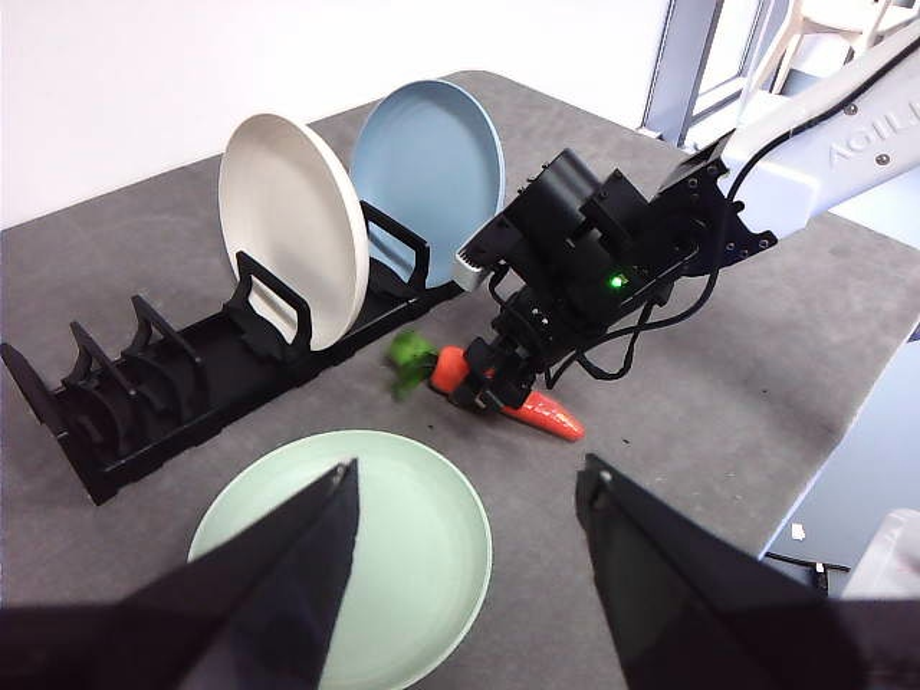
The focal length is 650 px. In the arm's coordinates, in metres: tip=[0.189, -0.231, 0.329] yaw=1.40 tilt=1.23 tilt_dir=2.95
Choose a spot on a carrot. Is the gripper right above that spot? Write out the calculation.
Carrot: at (541, 410)
Spot straight below the gripper: below the picture
Gap right in the picture ≈ 0.073 m
Gap up in the picture ≈ 0.298 m
Picture right, in the arm's axes = (cos(yaw), sin(yaw)) = (cos(1.40), sin(1.40)) = (0.170, 0.985)
Picture up, in the arm's axes = (-sin(yaw), cos(yaw)) = (-0.985, 0.170)
Move = gap right × picture right + gap up × picture up = 0.073 × (0.170, 0.985) + 0.298 × (-0.985, 0.170) = (-0.281, 0.123) m
Goal = tip + move = (0.189, -0.231) + (-0.281, 0.123) = (-0.092, -0.108) m
Distance to move = √((-0.281)² + 0.123²) = 0.307 m
Lined up (within 0.02 m)? 0.307 ≥ 0.02, so no
